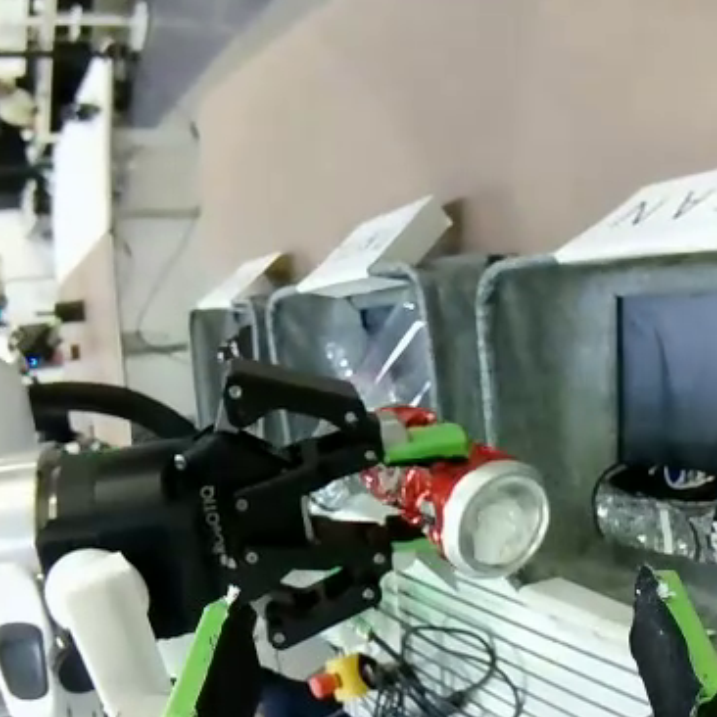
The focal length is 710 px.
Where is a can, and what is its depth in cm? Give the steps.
Position in the image: (663, 510)
Endpoints: (674, 554), (691, 471)
Size in the image = √((691 − 674)² + (554 − 471)²) = 85 px
Actual size ≈ 5.2 cm
Depth = focal length × actual size ÷ size in the image = 710 × 5.2 ÷ 85 = 43.4 cm
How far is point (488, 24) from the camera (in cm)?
51.9
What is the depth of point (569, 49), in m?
0.460
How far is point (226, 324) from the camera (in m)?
0.935
